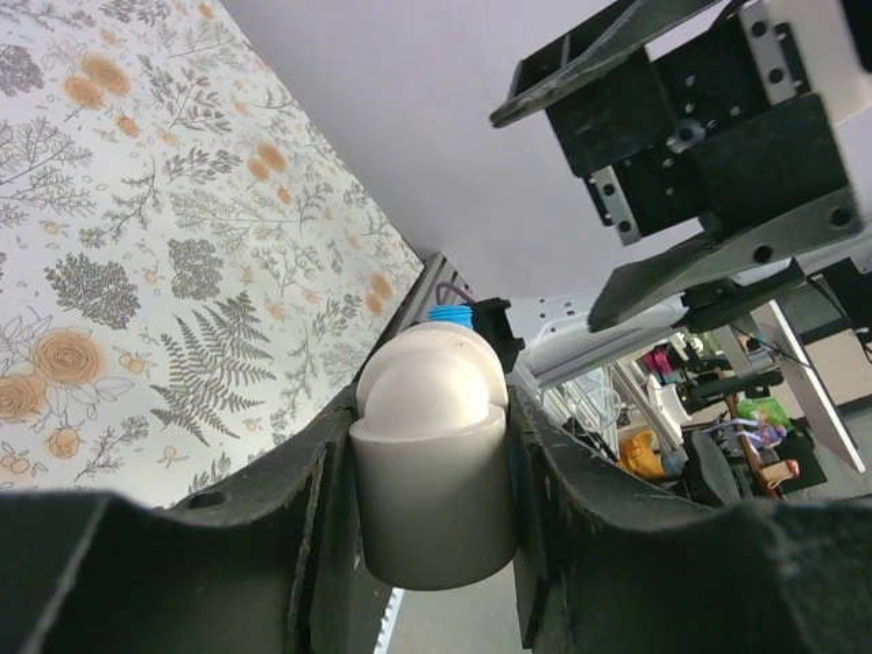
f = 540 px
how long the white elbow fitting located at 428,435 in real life Somewhere around 56 mm.
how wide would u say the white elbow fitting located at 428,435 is I'd put it at 31 mm.
